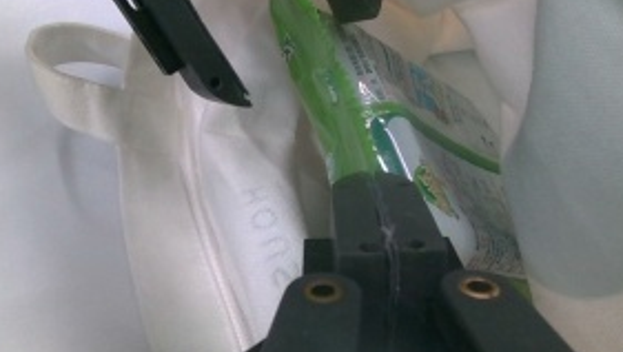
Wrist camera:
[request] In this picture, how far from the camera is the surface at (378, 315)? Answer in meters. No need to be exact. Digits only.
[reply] 0.08
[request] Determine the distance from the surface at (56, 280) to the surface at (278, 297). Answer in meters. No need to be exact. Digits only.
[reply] 0.13
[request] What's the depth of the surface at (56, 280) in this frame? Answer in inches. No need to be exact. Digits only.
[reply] 8
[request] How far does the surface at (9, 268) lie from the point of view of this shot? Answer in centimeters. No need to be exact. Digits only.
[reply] 22
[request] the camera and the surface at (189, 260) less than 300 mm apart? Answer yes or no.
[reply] Yes
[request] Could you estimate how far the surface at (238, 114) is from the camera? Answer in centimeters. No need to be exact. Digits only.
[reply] 20
